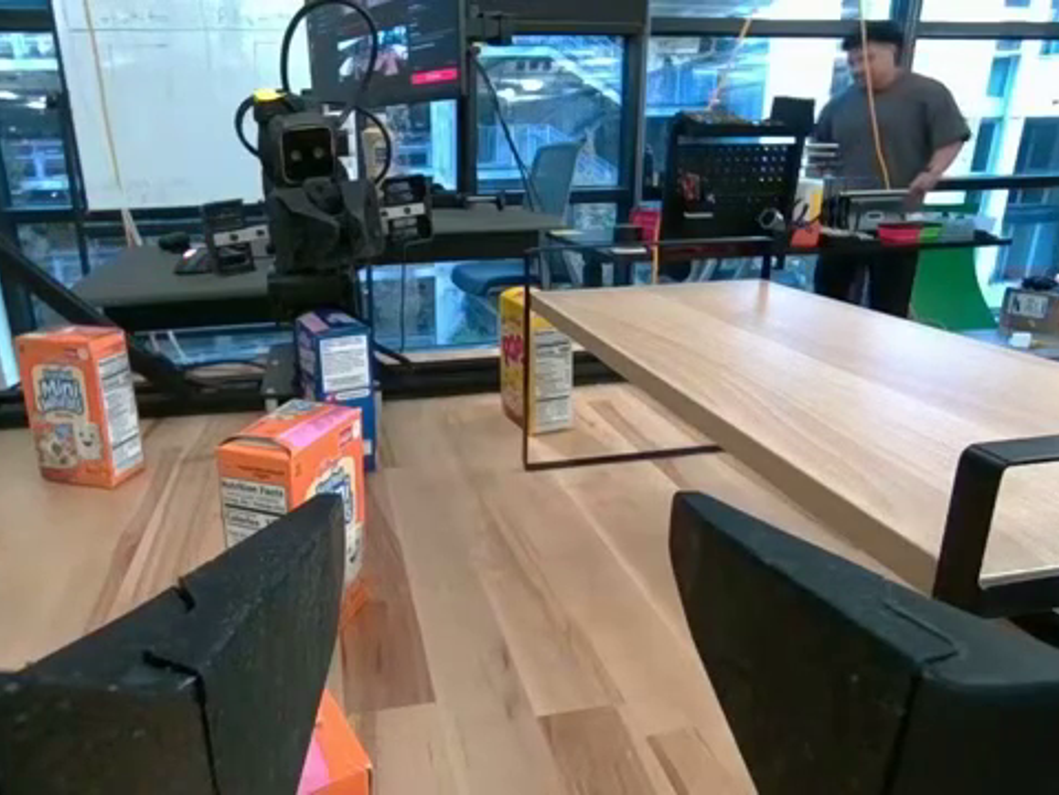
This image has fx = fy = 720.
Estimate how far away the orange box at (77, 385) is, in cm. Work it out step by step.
Actual size ~ 12.6 cm
Edges: (67, 327), (94, 483)
Size in the image = sqrt((94 - 67)**2 + (483 - 327)**2) = 158 px
Distance = focal length * actual size / size in the image = 720 * 12.6 / 158 = 57.4 cm
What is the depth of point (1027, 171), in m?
4.135
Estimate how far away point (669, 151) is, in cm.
226.5
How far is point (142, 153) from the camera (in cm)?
307.0
